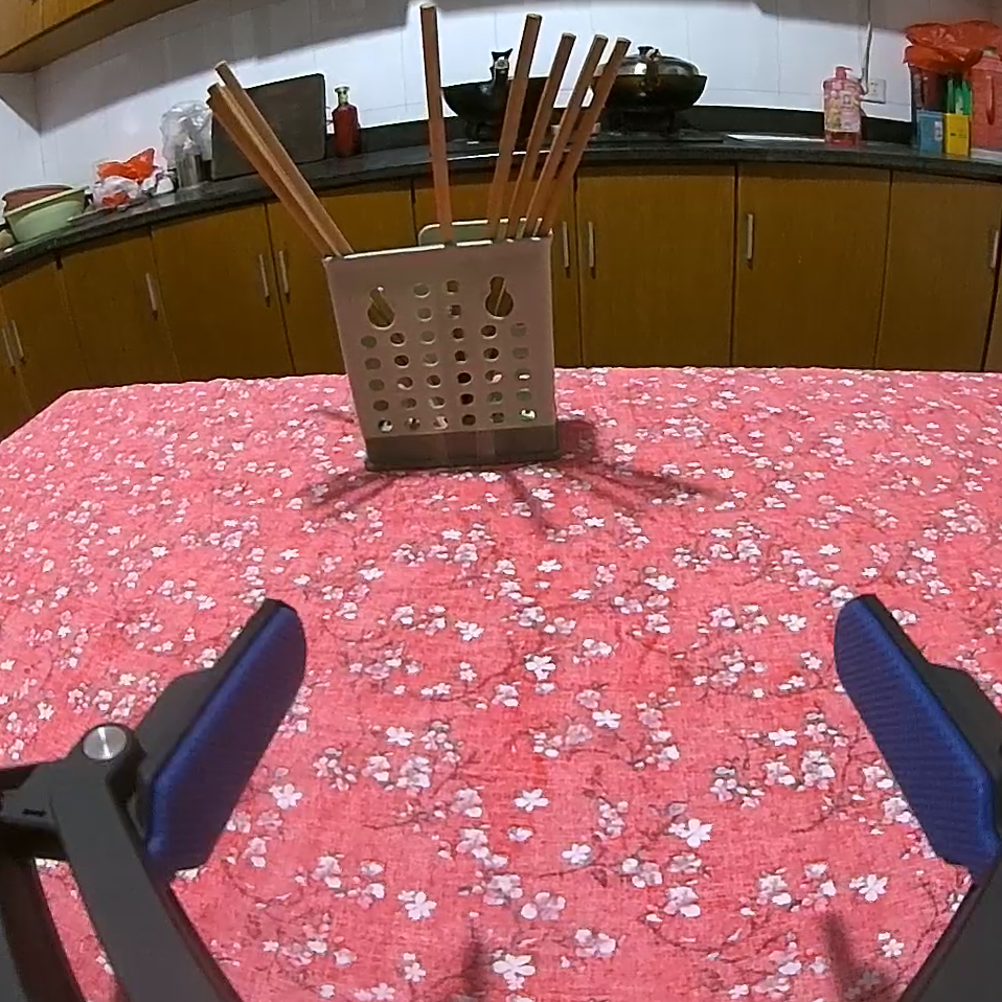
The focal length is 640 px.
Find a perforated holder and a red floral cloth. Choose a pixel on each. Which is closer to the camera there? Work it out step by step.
Perforated holder: pixel (443, 333), depth ~ 36.9 cm
Red floral cloth: pixel (571, 739), depth ~ 22.5 cm
Comparison: 22.5 < 36.9
Closer: red floral cloth
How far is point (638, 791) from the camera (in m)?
0.202
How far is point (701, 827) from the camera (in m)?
0.187
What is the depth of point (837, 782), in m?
0.195
